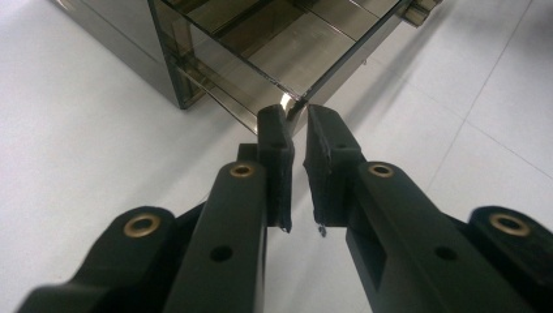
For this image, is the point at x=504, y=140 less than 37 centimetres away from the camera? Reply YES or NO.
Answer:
YES
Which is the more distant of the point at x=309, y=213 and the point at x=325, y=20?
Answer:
the point at x=325, y=20
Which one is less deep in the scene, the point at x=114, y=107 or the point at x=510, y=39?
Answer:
the point at x=114, y=107
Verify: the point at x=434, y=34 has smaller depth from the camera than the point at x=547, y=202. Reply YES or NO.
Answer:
NO
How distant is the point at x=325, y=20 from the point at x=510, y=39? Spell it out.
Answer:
sixteen centimetres
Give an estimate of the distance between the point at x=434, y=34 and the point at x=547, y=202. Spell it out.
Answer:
fourteen centimetres
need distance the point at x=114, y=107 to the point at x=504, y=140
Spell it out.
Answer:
twenty-four centimetres
